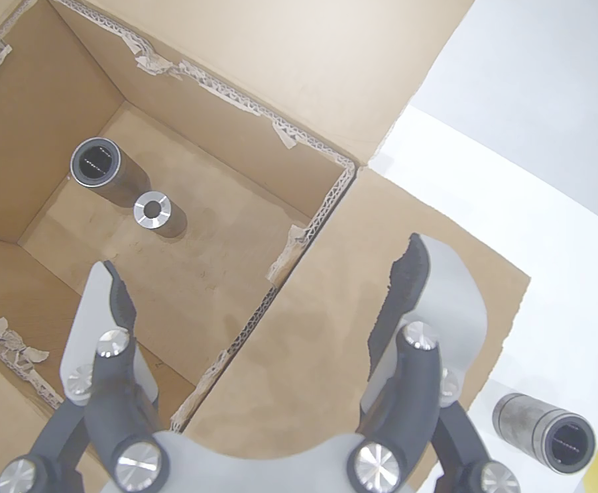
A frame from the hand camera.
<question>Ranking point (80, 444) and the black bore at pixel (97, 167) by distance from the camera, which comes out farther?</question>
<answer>black bore at pixel (97, 167)</answer>
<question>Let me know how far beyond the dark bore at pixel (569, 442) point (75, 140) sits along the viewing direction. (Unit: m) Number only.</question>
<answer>0.059</answer>
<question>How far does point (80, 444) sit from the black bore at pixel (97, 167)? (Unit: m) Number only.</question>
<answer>0.308</answer>
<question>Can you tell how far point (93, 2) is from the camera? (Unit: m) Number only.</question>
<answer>0.212</answer>
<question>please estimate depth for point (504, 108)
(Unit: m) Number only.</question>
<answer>1.082</answer>
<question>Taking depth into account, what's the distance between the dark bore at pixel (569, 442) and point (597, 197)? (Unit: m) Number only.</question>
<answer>1.085</answer>
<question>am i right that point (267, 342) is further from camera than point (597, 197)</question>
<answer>no</answer>
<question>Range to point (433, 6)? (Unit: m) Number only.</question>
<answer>0.185</answer>
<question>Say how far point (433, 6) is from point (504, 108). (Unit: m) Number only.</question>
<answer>1.128</answer>
